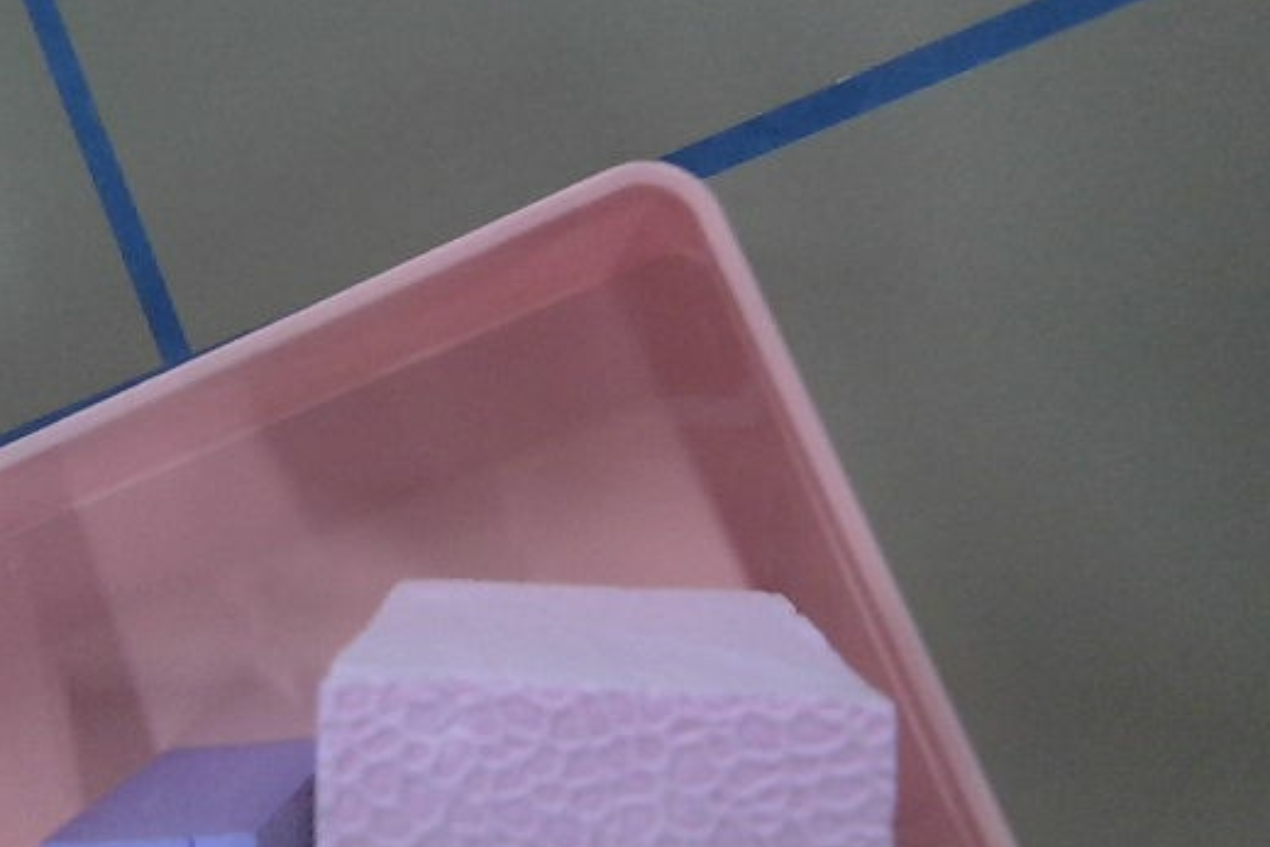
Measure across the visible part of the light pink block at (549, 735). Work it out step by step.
Real size ≈ 5.9 cm
Edge pixels: (321, 735), (895, 735)
Size in the image = 895 - 321 = 574 px
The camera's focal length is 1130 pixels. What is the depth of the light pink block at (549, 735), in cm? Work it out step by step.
Distance = focal length · real size / size in the image = 1130 · 5.9 / 574 = 11.6 cm
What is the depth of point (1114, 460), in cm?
26.5
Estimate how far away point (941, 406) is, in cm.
27.3
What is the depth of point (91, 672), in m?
0.32
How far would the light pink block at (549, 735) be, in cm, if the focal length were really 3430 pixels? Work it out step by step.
Distance = focal length · real size / size in the image = 3430 · 5.9 / 574 = 35.3 cm
